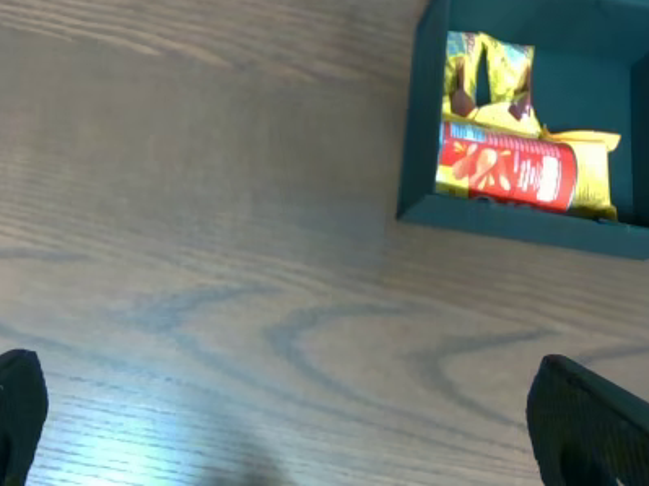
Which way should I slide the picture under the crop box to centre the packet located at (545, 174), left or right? left
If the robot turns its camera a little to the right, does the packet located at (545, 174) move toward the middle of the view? yes
